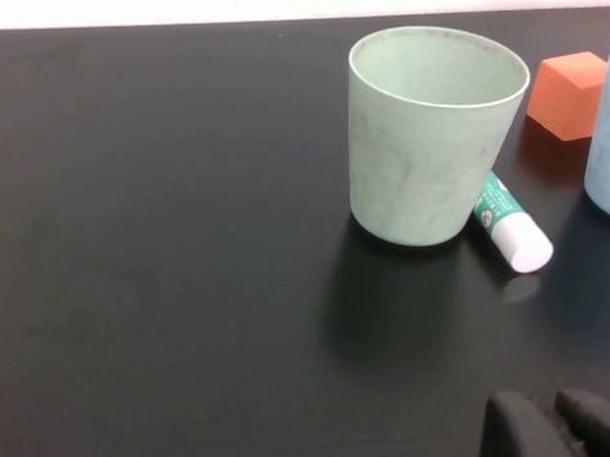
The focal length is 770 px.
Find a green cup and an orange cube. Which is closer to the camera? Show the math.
Green cup: at (435, 92), depth ≈ 38.7 cm
Orange cube: at (563, 105), depth ≈ 46.8 cm
Depths: 38.7 < 46.8
Closer: green cup
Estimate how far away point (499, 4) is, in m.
0.643
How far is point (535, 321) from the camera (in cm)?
34.5
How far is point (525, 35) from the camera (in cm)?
59.7
